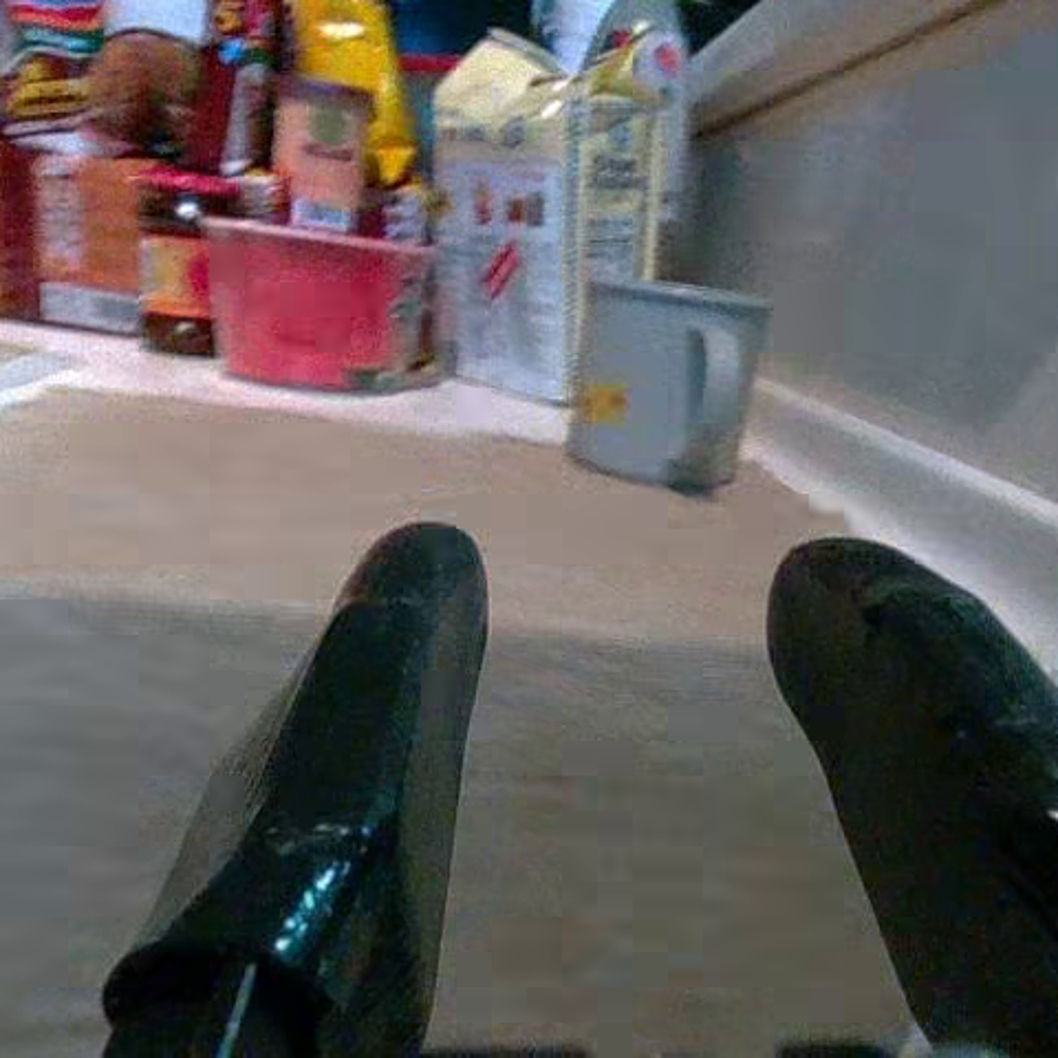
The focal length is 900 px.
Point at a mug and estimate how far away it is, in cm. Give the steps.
Pixel: (666, 369)
Edge pixels: (647, 481), (683, 285)
Span in the image = sqrt((683 - 647)^2 + (481 - 285)^2) = 199 px
Actual span ≈ 7.9 cm
Distance from the camera = focal length * actual span / span in the image = 900 * 7.9 / 199 = 35.7 cm
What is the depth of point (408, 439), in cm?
39.3
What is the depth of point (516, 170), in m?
0.517
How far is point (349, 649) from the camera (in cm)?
7.2
